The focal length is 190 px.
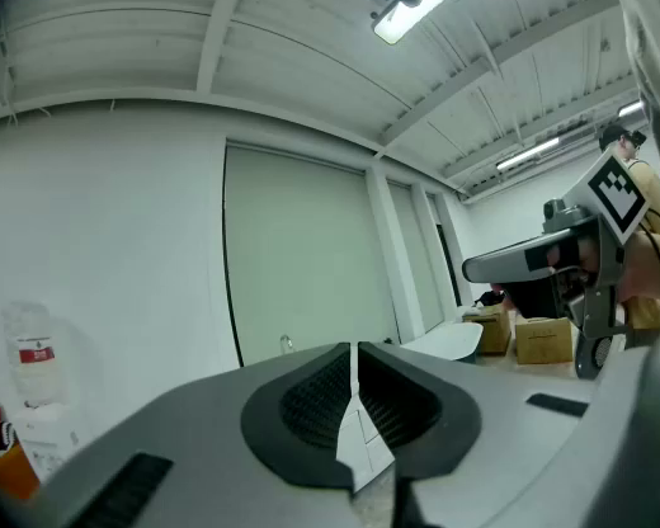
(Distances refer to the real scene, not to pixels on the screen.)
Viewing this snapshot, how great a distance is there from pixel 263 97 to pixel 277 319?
1.797m

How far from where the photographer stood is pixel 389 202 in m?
2.243

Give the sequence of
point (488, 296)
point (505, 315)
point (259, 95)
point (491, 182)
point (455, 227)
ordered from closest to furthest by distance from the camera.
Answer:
point (259, 95) → point (505, 315) → point (488, 296) → point (455, 227) → point (491, 182)

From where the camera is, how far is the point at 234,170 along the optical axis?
55.50 inches

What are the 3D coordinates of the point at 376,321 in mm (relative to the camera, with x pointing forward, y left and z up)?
(1870, -460, -592)

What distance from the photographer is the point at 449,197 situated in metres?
3.668

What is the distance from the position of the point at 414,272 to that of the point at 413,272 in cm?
3.6

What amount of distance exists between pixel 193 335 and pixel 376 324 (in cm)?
154.3

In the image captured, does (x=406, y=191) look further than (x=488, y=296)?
Yes

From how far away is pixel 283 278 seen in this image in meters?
1.454

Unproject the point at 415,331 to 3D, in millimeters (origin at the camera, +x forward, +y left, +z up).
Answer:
(1946, -935, -771)

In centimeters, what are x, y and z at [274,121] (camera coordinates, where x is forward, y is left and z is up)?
(152.4, 55.2, 132.2)

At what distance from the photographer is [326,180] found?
1.958 m

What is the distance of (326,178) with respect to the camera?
6.461 ft

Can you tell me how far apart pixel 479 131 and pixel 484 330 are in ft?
9.708

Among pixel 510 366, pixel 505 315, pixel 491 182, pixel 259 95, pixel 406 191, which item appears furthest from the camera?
pixel 491 182

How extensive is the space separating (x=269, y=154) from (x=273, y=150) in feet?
0.171

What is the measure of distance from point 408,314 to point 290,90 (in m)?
2.532

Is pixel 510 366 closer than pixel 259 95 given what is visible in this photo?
No

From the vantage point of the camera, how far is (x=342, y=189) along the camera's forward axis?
6.765 feet

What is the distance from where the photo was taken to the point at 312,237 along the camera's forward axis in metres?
1.694

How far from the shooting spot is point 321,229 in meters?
1.772
